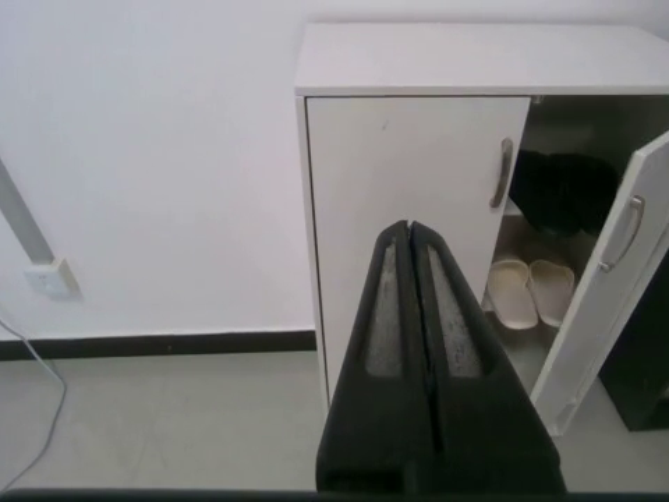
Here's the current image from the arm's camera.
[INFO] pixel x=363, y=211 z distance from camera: 50.2 cm
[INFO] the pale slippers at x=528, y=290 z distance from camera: 71.8 cm
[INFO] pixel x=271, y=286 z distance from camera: 92.5 cm
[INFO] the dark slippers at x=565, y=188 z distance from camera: 59.7 cm
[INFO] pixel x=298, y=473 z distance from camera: 84.0 cm
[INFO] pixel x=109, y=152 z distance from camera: 74.3 cm
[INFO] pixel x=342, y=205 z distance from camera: 49.7 cm
